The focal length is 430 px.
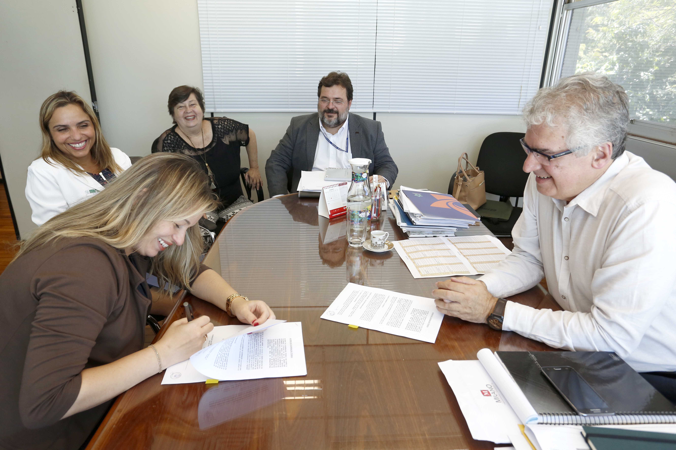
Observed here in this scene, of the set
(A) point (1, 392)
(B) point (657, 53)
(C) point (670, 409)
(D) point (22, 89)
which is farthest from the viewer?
(D) point (22, 89)

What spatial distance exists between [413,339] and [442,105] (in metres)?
3.06

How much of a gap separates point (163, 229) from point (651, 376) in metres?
1.33

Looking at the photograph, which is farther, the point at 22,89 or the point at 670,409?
the point at 22,89

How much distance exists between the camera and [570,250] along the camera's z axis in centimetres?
126

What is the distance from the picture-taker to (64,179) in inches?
85.0

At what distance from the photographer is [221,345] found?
1047mm

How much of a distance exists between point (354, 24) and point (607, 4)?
6.05 feet

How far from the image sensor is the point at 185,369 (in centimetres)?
96

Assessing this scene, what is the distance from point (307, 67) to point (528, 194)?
258 cm

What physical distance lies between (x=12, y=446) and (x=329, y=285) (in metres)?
0.89

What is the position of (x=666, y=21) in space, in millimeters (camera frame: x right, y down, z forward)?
(1932, -1198, 2508)

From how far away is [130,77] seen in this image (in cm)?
347

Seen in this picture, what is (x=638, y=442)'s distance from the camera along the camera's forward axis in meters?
0.71

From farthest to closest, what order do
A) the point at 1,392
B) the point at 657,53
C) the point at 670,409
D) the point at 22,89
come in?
the point at 22,89, the point at 657,53, the point at 1,392, the point at 670,409

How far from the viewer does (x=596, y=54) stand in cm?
317

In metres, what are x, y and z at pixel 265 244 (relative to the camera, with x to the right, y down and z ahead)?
(-0.30, 0.08, 1.73)

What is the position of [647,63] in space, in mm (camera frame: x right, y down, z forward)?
(1924, -1008, 2656)

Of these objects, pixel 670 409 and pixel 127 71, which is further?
pixel 127 71

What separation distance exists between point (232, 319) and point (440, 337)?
0.57 m

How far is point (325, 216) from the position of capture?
208cm

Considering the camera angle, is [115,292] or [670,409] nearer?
[670,409]

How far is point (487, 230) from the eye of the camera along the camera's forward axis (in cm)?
189
